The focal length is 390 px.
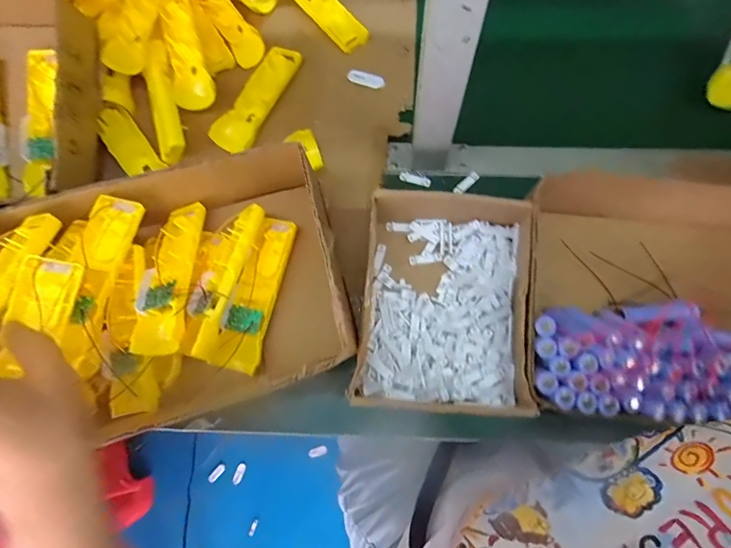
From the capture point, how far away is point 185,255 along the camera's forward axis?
1.324 ft

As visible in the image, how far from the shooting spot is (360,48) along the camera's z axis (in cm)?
50.6

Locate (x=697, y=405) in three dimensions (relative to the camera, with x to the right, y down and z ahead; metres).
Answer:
(0.289, 0.114, 0.330)

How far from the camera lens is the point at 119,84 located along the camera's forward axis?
496 mm

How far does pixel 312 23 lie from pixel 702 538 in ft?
2.052

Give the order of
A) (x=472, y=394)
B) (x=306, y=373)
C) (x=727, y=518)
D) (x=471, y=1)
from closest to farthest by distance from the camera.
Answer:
1. (x=727, y=518)
2. (x=471, y=1)
3. (x=306, y=373)
4. (x=472, y=394)

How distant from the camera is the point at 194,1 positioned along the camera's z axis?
0.525 metres

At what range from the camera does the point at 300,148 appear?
0.373m

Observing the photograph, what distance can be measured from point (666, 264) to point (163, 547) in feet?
4.031

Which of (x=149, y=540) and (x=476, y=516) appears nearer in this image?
(x=476, y=516)

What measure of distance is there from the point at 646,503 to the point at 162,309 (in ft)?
1.346

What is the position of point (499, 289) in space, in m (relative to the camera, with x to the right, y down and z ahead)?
(0.143, 0.016, 0.408)

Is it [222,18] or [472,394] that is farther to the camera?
[222,18]

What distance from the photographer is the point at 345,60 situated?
0.511 metres

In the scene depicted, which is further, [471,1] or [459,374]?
[459,374]

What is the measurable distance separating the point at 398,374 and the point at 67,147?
42.0 centimetres

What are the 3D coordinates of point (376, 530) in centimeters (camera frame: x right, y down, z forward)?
(1.5, 32.8, 50.7)

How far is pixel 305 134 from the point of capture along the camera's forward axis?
459 mm

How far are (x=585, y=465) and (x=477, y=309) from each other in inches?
6.92

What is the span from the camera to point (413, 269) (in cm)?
45.1

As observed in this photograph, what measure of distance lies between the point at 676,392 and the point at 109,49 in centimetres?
69.9

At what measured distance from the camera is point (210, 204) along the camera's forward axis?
440 millimetres

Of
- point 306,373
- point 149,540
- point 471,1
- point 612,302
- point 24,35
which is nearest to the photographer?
point 471,1
